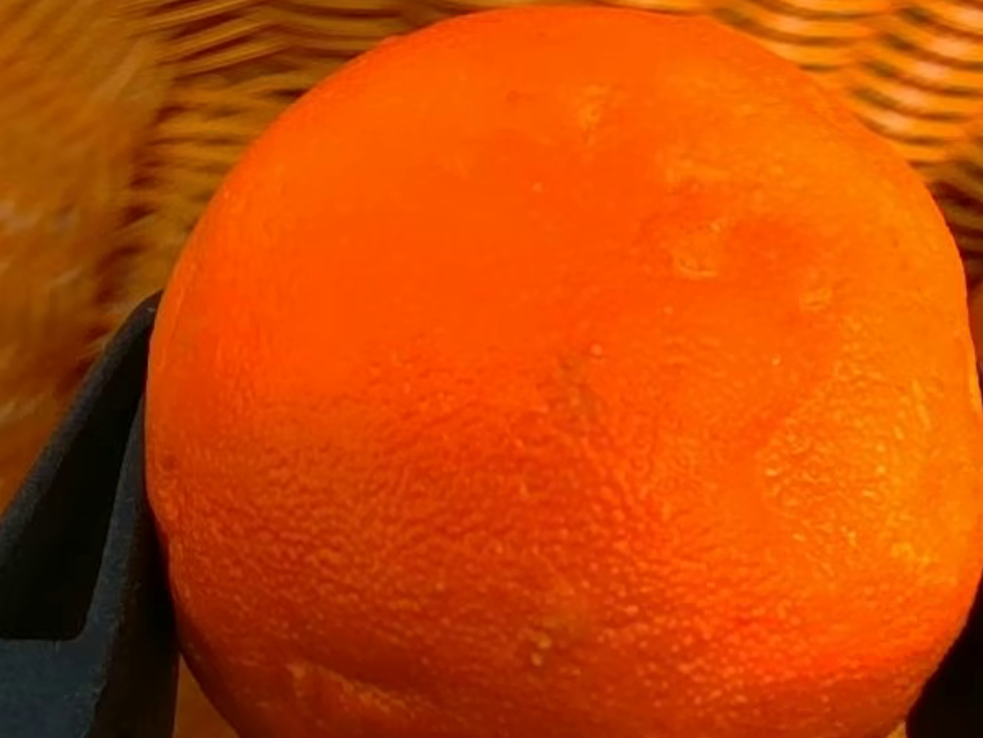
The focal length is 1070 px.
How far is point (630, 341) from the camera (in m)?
0.07
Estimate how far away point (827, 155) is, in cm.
8.2
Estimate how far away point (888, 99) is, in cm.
16.4
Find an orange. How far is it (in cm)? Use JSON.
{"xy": [574, 454], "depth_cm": 7.0}
